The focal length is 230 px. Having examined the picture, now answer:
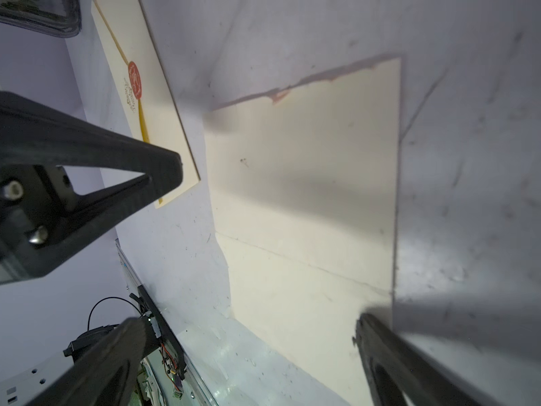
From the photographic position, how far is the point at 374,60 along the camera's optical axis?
0.239 feet

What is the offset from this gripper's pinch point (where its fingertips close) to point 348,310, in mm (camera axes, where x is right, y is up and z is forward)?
(44, 4, 11)

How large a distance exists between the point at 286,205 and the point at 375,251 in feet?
0.139

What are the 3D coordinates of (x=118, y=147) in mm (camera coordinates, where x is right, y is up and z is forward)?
(-65, 22, 90)

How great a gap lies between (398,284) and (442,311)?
13 mm

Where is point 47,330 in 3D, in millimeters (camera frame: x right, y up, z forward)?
(-586, -313, 542)

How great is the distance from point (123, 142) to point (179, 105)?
7.9 centimetres

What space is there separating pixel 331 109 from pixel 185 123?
11.5cm

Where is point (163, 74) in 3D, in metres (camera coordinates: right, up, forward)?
(-0.081, 0.090, 0.162)

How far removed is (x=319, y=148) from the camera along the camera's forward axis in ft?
0.307

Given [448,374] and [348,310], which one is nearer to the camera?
[448,374]

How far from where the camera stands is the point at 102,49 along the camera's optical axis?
25.2 centimetres

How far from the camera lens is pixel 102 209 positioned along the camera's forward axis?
0.100 meters

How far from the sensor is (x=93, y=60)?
292 mm

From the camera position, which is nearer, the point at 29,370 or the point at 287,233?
the point at 287,233

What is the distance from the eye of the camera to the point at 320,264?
110 millimetres

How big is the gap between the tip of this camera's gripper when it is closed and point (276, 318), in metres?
0.055

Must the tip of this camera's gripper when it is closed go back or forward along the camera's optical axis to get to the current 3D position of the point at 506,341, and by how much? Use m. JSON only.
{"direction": "back", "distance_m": 0.023}

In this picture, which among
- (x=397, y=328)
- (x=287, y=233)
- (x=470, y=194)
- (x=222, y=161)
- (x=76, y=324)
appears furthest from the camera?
(x=76, y=324)

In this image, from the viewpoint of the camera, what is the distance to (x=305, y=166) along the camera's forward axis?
100 mm

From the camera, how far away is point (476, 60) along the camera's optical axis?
6.0 cm

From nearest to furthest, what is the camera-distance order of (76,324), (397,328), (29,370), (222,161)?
(397,328) → (222,161) → (29,370) → (76,324)

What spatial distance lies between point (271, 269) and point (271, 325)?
4.3 centimetres

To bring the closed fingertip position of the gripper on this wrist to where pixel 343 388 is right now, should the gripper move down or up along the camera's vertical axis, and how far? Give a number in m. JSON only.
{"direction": "down", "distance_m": 0.040}

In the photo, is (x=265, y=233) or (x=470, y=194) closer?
(x=470, y=194)

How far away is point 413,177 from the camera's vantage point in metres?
0.076
